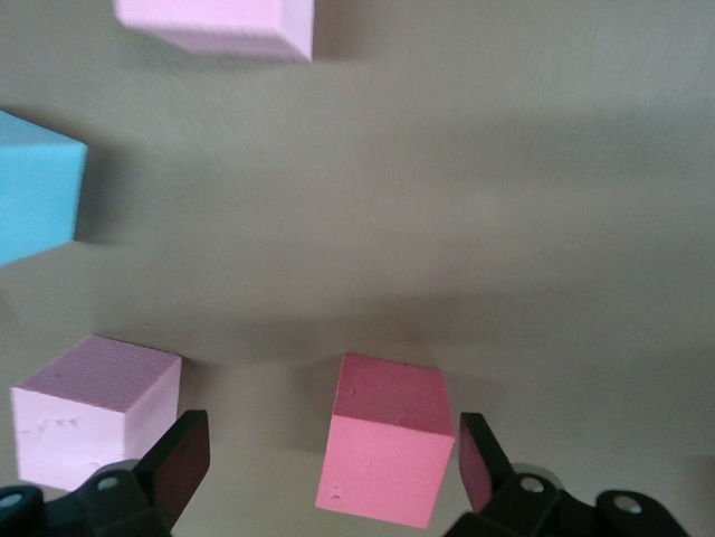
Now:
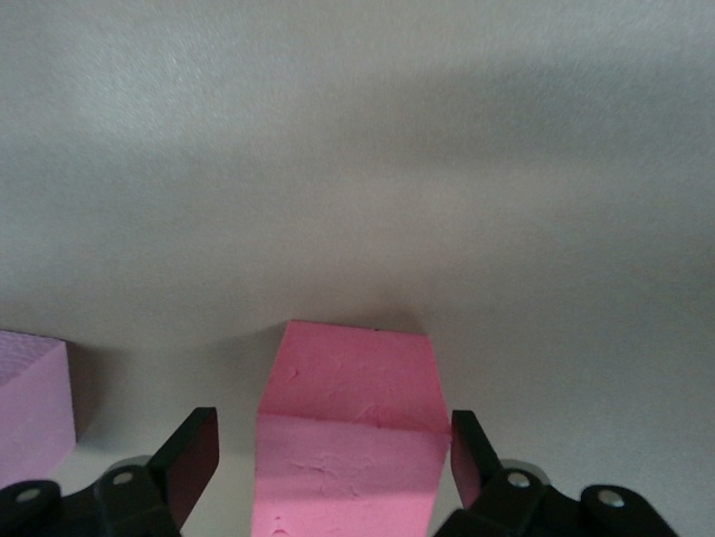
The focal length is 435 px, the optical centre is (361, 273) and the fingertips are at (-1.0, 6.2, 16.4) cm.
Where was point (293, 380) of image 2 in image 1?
[352, 397]
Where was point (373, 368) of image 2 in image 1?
[404, 391]
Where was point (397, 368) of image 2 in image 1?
[420, 392]
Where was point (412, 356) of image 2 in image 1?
[430, 384]
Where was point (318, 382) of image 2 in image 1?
[368, 398]
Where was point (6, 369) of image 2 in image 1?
[141, 382]
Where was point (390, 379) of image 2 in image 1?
[415, 399]
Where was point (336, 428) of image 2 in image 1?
[381, 429]
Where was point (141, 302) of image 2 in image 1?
[241, 333]
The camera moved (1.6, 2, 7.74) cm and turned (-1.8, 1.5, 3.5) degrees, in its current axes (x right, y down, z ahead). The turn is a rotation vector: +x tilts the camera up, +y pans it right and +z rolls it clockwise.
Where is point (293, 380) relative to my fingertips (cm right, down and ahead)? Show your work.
Same point in image 1: (352, 397)
Lens distortion: small
Without the rotation = (352, 397) rotated by (1.8, -1.5, -3.5) degrees = (348, 383)
Parallax in x = 348 - 293 = 55 px
Pixels from centre = 348 - 361 = -13 px
Depth = (focal length * move right - pixels from centre * move ahead) / parallax = (435 * 1.6 - (-13) * 7.74) / 55 = (696 - (-100.62)) / 55 = 796.62 / 55 = 14.5 cm
Right of the camera = (x - centre x) * depth / focal length = (293 - 361) * 14.5 / 435 = -2.3 cm
Down from the camera = (y - centre y) * depth / focal length = (380 - 273) * 14.5 / 435 = 3.6 cm
From the fingertips = (right, down, depth) - fingertips = (-2.3, 3.6, 14.5) - (-1.0, 6.2, 16.4) = (-1.3, -2.6, -1.9) cm
Would closing now pinch that exact spot? no
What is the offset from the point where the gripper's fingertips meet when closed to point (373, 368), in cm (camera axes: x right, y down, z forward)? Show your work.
Same point in image 1: (404, 391)
Lens distortion: small
Without the rotation = (404, 391) rotated by (1.8, -1.5, -3.5) degrees = (399, 374)
Parallax in x = 399 - 373 = 26 px
Pixels from centre = 399 - 361 = 38 px
Depth = (focal length * move right - pixels from centre * move ahead) / parallax = (435 * 1.6 - 38 * 7.74) / 26 = (696 - 294.12) / 26 = 401.88 / 26 = 15.5 cm
Right of the camera = (x - centre x) * depth / focal length = (373 - 361) * 15.5 / 435 = 0.4 cm
Down from the camera = (y - centre y) * depth / focal length = (368 - 273) * 15.5 / 435 = 3.4 cm
From the fingertips = (right, down, depth) - fingertips = (0.4, 3.4, 15.5) - (-1.0, 6.2, 16.4) = (1.4, -2.8, -0.9) cm
Would closing now pinch that exact spot? no
